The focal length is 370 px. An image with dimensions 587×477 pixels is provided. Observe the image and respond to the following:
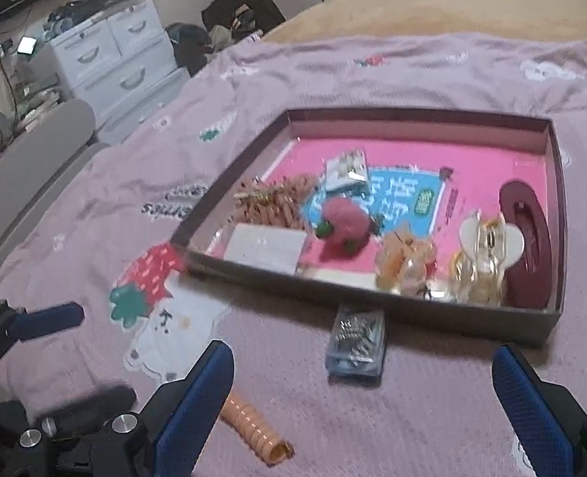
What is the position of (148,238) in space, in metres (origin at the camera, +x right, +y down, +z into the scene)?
(-0.165, -0.001, 0.397)

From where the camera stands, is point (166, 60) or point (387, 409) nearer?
point (387, 409)

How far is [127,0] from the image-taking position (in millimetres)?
1220

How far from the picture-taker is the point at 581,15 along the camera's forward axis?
0.654m

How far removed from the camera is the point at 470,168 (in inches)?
12.38

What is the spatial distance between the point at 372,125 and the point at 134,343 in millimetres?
325

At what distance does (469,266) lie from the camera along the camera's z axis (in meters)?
0.197

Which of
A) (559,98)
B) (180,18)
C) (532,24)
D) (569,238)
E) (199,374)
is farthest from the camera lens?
(180,18)

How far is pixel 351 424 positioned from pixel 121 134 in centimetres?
147.7

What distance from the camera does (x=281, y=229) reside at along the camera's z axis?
295 mm

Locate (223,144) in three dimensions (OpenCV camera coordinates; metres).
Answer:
(-0.096, -0.123, 0.478)

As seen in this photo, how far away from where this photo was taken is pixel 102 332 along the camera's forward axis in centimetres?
31.0

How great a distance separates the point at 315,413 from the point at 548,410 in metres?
0.157

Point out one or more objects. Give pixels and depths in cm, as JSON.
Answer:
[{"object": "jewelry tray", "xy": [426, 318], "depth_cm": 21.2}]

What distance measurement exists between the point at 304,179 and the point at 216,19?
7.016ft

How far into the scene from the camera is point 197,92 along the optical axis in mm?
699

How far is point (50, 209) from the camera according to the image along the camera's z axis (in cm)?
57.1

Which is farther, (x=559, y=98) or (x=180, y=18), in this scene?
(x=180, y=18)
